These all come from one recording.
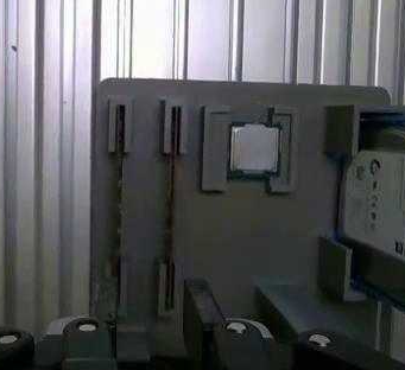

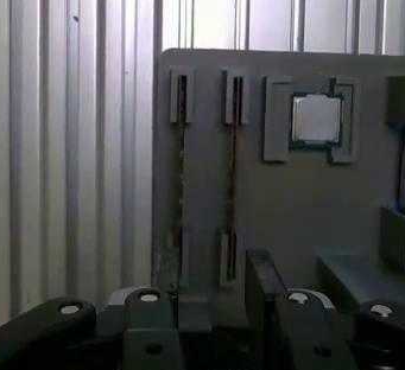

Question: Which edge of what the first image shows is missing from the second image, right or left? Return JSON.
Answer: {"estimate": "right"}

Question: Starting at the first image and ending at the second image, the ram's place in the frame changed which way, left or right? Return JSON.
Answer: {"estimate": "right"}

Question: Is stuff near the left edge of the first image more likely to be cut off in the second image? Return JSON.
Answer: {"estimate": "no"}

